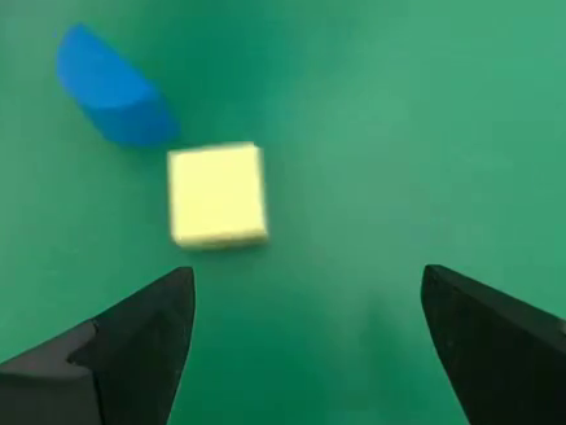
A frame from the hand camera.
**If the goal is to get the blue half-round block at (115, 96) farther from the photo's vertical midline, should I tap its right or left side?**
Right

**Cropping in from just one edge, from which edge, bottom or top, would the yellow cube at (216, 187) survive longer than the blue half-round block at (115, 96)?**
Top

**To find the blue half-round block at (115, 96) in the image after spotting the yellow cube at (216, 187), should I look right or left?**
Left

